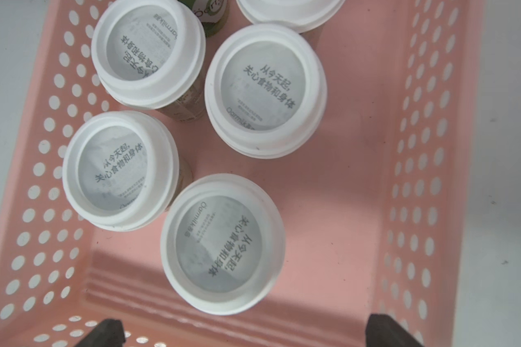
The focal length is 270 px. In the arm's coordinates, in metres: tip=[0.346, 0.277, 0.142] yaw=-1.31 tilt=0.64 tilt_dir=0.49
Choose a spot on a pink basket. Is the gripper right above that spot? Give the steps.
Pink basket: pixel (430, 125)
Going straight down, the gripper lands at: (251, 290)
Gap right in the image: about 0.107 m
Gap up in the image: about 0.087 m
Image right, in the arm's axes = (cos(yaw), sin(yaw)) = (cos(-1.31), sin(-1.31)) = (0.258, -0.966)
Image up, in the arm's axes = (-sin(yaw), cos(yaw)) = (0.966, 0.258)
Move = gap right * image right + gap up * image up = 0.107 * (0.258, -0.966) + 0.087 * (0.966, 0.258) = (0.112, -0.081) m
New position = tip + move = (0.346, 0.277) + (0.112, -0.081) = (0.458, 0.196) m
Distance to move = sqrt(0.112^2 + (-0.081)^2) = 0.138 m
Lined up (within 0.02 m)? 0.138 >= 0.02, so no
